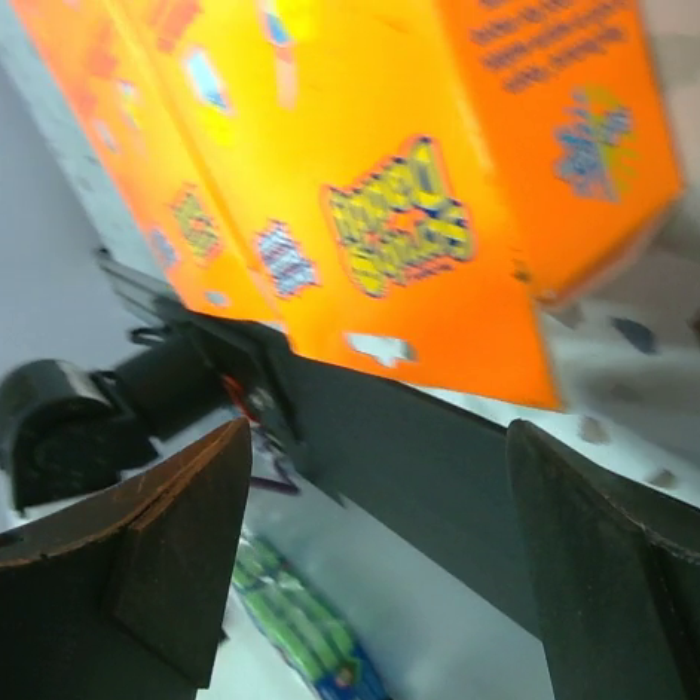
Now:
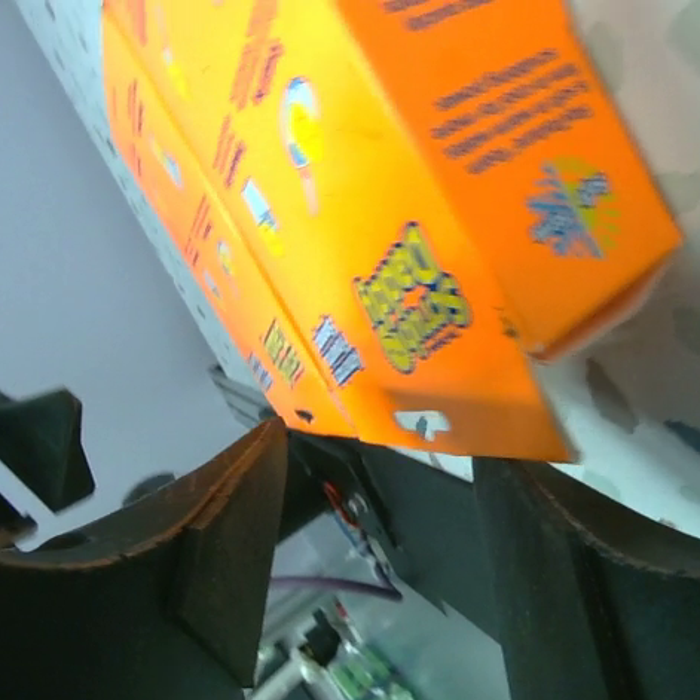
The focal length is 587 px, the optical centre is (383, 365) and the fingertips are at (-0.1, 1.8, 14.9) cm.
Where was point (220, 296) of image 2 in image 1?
[117, 152]
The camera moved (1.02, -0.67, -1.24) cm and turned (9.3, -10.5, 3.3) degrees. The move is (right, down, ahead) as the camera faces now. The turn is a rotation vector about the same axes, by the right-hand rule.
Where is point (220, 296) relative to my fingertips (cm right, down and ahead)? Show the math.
In image 1: (117, 152)
Lens distortion: small, but the point shifts too little to triangulate reliably
Depth ≈ 24.1 cm
Right of the camera = (x - centre x) · depth / focal length = (220 - 383) · 24.1 / 587 = -6.7 cm
Down from the camera = (y - centre y) · depth / focal length = (296 - 365) · 24.1 / 587 = -2.8 cm
From the fingertips = (right, down, depth) - fingertips = (-6.7, -2.8, 24.1) - (-0.1, 1.8, 14.9) = (-6.6, -4.6, 9.2) cm
Between the fingers? no
